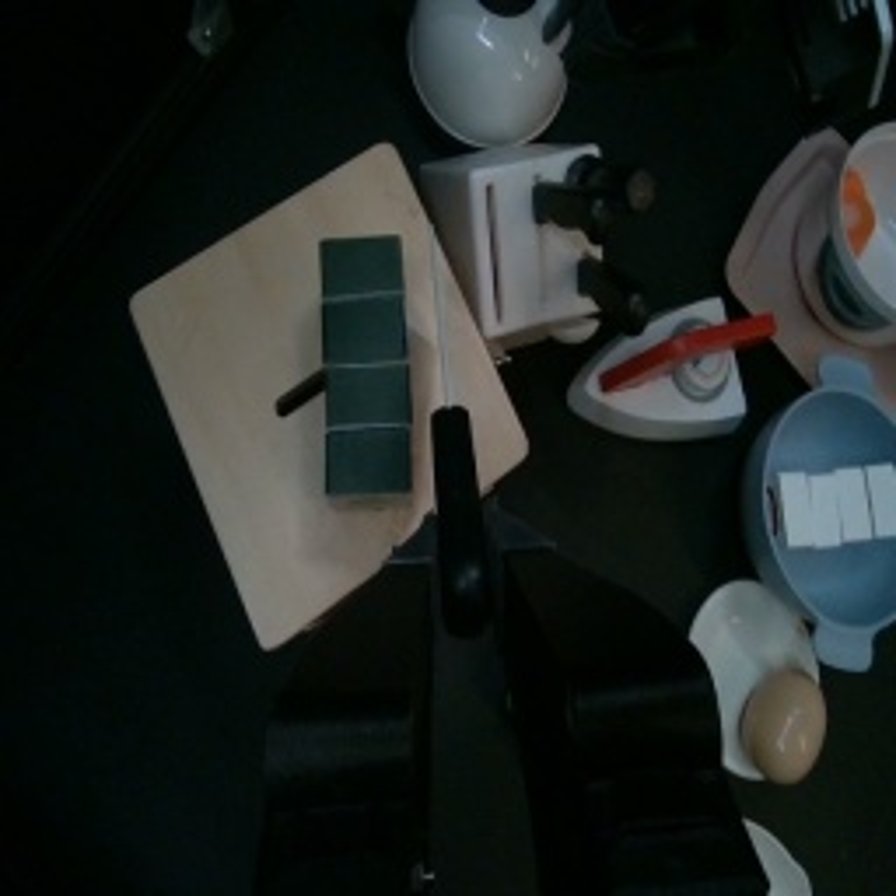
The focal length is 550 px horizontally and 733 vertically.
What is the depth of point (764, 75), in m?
0.433
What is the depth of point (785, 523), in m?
0.341
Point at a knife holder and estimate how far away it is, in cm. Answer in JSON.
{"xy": [530, 229], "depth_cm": 27.6}
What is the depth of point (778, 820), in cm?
36.5
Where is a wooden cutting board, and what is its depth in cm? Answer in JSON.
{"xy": [229, 351], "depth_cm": 26.2}
